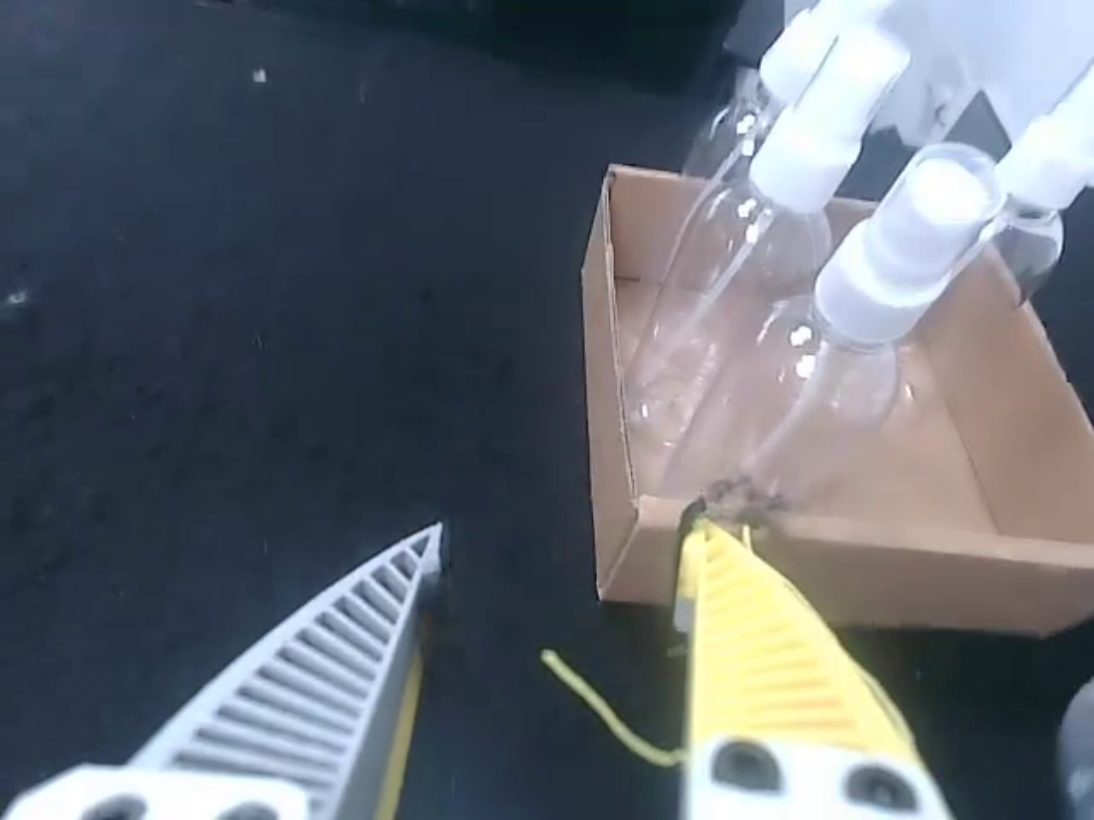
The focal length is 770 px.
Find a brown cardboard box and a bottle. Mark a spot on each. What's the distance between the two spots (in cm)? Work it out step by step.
Brown cardboard box: at (944, 564), depth: about 22.3 cm
Bottle: at (792, 409), depth: about 19.4 cm
Difference across the image: about 6.9 cm
Depth difference = 22.3 - 19.4 = 2.9 cm
Straight-line distance = sqrt(difference across the image^2 + depth difference^2) = sqrt(6.9^2 + 2.9^2) = 7.5 cm
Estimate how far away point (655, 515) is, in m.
0.201
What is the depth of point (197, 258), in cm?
29.9
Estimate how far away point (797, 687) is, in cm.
8.8
